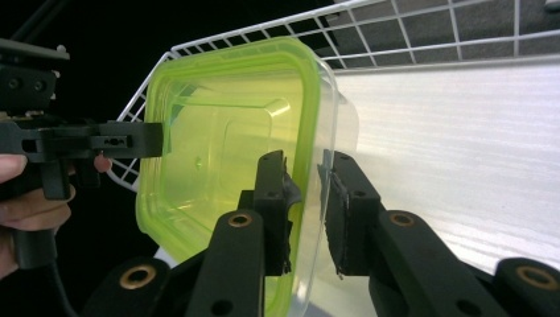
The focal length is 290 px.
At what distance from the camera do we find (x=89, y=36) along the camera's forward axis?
906mm

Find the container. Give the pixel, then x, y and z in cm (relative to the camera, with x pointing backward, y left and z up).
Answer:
(225, 145), at (-17.7, 3.3, 0.7)

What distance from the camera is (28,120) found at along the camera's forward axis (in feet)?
0.633

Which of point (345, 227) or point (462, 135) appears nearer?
point (345, 227)

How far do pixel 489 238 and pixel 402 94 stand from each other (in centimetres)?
9.4

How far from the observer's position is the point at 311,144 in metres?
0.088

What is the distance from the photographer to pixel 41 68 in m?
0.218

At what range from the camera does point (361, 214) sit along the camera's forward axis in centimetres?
7.4

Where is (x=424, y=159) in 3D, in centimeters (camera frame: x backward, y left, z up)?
(-15.3, -7.7, -0.1)

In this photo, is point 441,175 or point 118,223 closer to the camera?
point 441,175

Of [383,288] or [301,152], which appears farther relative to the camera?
[301,152]

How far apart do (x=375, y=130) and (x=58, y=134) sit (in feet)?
0.646

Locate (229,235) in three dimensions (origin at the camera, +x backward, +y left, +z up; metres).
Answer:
(-0.064, 0.011, -0.017)

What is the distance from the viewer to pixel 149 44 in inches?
41.68

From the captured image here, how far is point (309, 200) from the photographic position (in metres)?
0.091

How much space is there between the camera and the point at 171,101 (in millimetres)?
198

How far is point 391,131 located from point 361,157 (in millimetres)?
24
